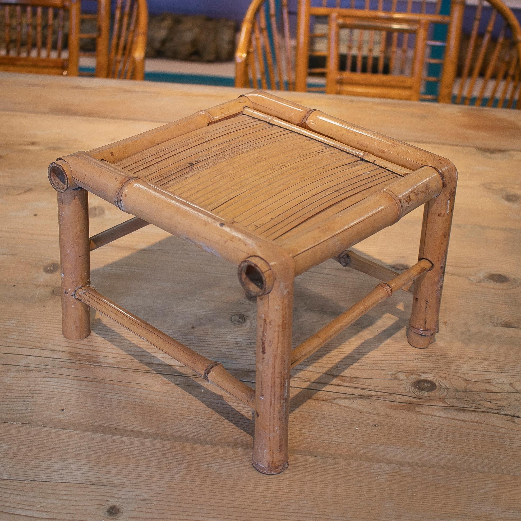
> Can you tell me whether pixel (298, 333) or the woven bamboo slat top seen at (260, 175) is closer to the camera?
Pretty sure it's the woven bamboo slat top seen at (260, 175).
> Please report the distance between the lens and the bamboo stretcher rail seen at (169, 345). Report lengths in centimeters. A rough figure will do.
Somewhere near 89 centimeters.
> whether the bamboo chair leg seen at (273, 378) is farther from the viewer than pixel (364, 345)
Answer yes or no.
no
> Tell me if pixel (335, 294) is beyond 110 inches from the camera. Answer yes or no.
no
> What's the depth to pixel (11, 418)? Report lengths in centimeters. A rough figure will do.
90 centimeters.
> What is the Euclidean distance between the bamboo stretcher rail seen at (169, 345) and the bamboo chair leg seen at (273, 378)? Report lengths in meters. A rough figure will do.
About 0.13 meters.
